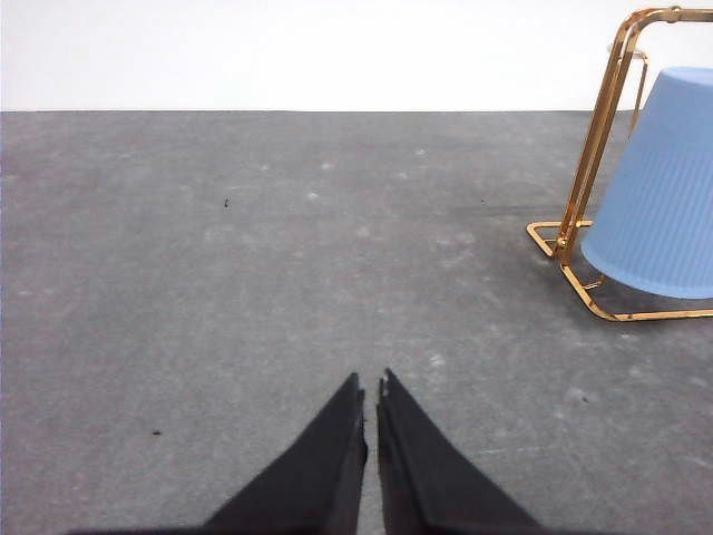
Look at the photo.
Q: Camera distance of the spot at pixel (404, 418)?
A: Around 3.9 in.
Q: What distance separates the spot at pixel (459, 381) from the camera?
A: Looks like 11.0 in.
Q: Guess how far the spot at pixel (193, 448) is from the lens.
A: The camera is 9.3 in from the spot at pixel (193, 448).
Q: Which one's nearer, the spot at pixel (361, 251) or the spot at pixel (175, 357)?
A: The spot at pixel (175, 357), it seems.
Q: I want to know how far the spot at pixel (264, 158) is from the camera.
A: Its depth is about 21.4 in.
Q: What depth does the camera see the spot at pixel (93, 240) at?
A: It's roughly 15.4 in from the lens.
